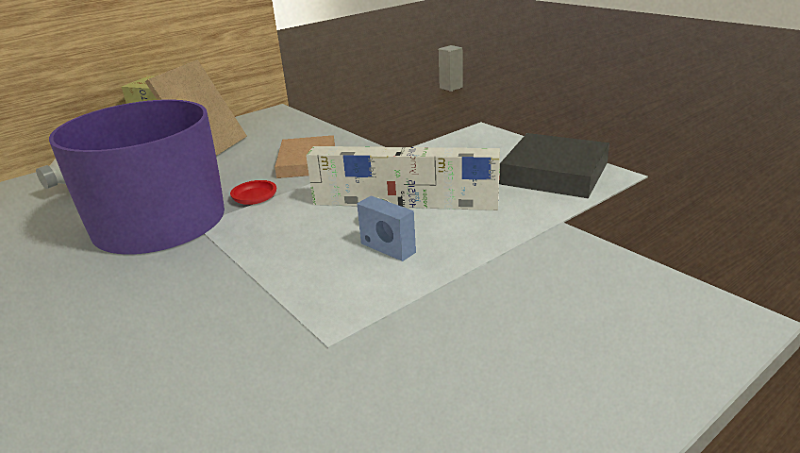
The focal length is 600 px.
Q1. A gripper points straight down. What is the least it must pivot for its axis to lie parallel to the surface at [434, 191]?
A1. 0°

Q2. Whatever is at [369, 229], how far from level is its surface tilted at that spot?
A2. 89°

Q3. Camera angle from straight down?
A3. 61°

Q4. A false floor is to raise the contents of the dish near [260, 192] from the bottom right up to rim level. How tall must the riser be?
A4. 0.8 cm

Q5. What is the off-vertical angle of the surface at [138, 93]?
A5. 0°

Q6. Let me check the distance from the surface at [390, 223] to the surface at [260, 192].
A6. 25.4 cm

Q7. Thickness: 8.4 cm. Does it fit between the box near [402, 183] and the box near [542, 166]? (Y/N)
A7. N

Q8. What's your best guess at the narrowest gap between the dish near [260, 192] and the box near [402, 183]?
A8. 5.7 cm

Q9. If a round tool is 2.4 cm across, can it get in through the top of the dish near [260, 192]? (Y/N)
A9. Y

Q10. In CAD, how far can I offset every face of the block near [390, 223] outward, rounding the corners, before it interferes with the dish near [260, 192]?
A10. 17.2 cm

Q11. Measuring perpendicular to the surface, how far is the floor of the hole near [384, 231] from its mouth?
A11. 1.1 cm

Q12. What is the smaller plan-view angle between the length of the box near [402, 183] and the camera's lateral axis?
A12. 10°

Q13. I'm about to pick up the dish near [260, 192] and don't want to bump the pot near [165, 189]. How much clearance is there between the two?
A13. 1.1 cm

